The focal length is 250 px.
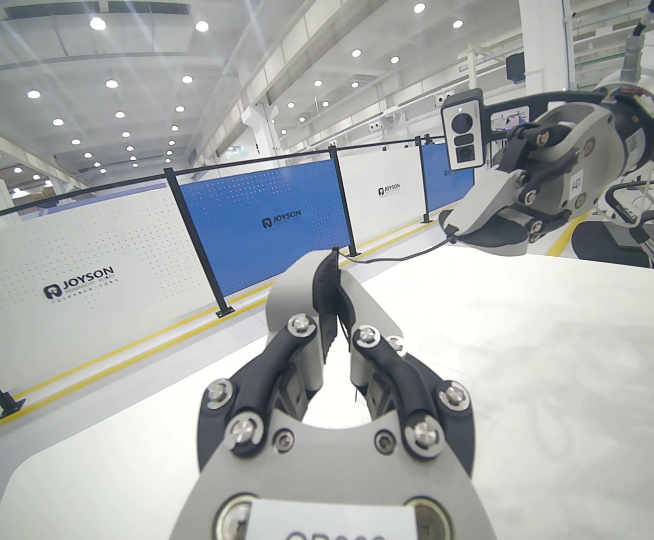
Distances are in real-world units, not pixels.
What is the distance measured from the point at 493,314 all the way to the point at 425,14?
536.4 centimetres

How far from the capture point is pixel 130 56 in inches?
126.86

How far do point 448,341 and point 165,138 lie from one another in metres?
7.336

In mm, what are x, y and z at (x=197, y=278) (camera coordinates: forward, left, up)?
(1954, 1079, -66)

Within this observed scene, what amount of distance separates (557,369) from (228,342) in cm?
170.6

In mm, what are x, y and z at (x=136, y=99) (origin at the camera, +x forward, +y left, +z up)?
(4078, 3478, 3050)

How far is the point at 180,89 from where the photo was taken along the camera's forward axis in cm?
425.2

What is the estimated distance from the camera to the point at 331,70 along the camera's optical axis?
4.643 meters

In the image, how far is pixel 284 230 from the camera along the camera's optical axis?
2333mm

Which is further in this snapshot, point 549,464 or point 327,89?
point 327,89

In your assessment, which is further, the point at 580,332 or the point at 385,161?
the point at 385,161

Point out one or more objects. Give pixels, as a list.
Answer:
- zip tie (399, 259)

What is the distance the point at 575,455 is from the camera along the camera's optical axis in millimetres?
185

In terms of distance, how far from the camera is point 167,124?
5.095 meters

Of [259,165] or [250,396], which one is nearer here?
[250,396]

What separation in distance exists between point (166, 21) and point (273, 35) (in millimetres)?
1548

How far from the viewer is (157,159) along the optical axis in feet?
19.729

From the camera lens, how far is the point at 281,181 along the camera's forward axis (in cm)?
226.9
